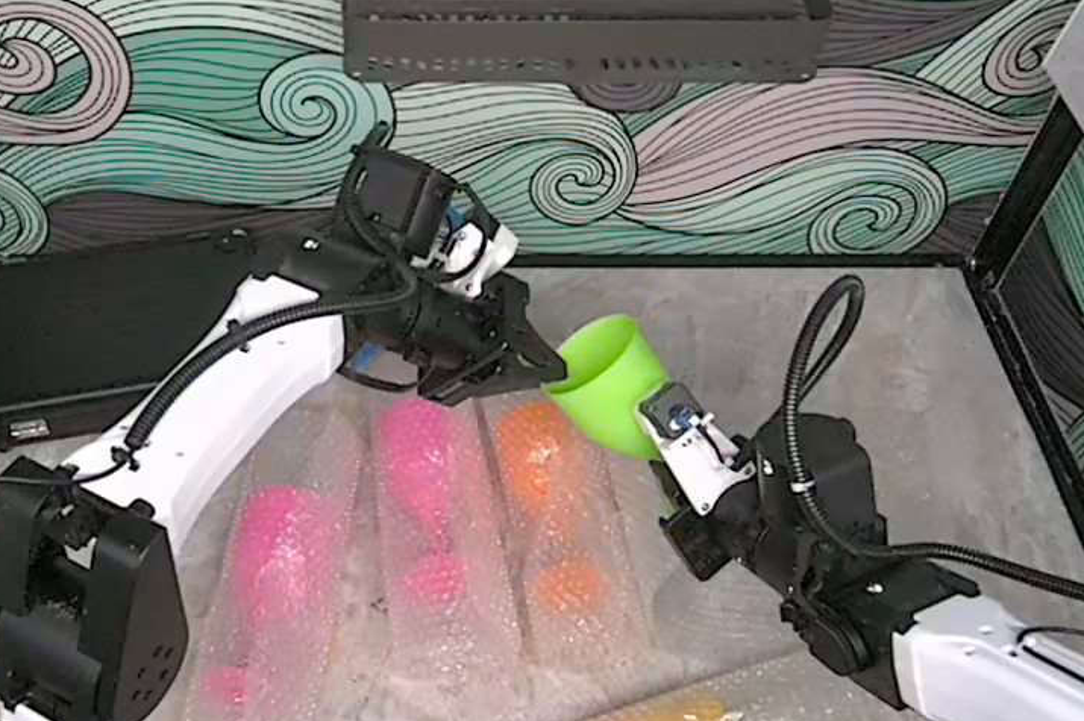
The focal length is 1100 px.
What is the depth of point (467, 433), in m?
1.008
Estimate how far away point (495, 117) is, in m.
1.132
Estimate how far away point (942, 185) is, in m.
1.210
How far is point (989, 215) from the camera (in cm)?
123.2
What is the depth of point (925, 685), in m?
0.598
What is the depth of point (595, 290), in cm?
121.5
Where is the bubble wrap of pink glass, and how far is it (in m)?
(272, 688), 0.845 m
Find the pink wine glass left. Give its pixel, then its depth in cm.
(287, 535), 91.5 cm
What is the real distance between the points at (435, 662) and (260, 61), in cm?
60.1
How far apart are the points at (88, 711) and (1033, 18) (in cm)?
102.8
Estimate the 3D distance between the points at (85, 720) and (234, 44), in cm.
71.7
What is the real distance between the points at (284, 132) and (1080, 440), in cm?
87.8
